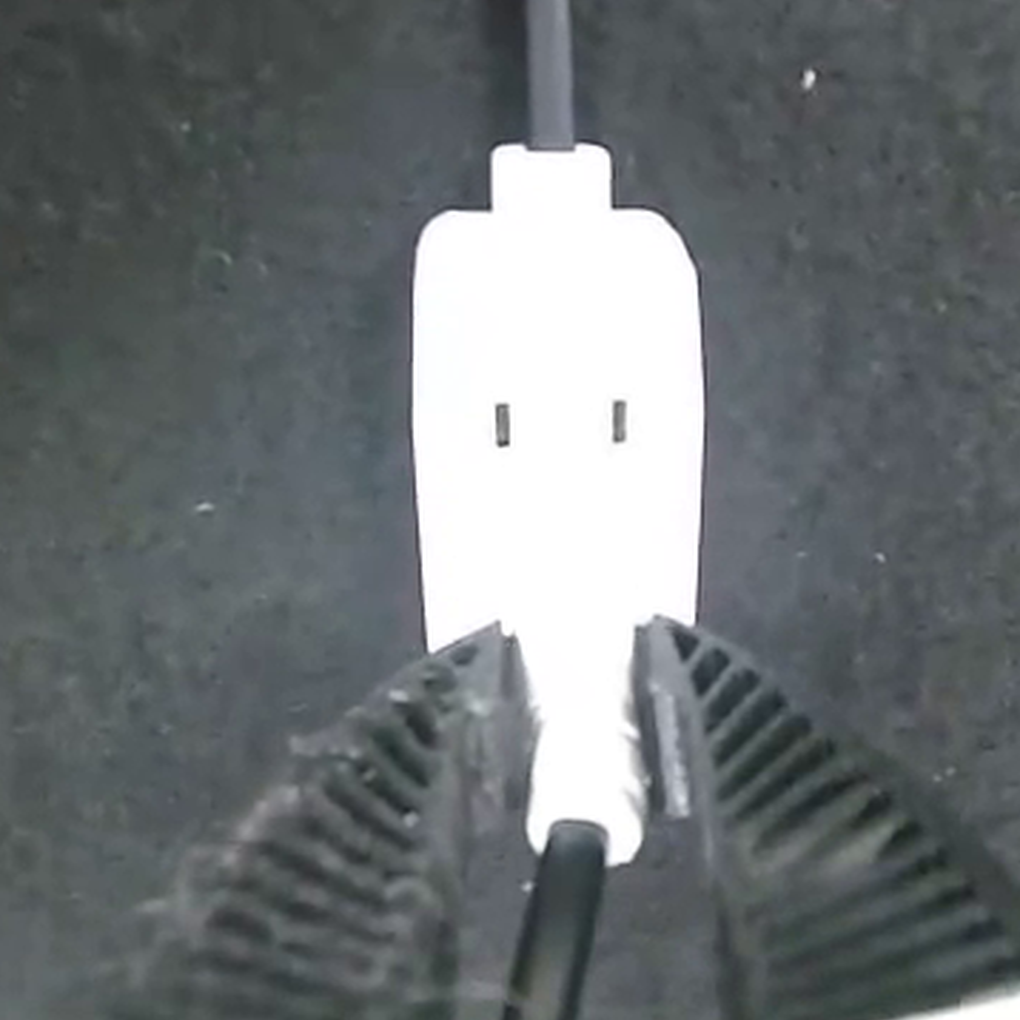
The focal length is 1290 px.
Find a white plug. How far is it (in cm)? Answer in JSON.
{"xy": [557, 300], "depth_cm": 13.4}
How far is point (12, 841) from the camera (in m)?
0.165
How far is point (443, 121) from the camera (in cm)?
13.2
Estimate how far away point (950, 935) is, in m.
0.087
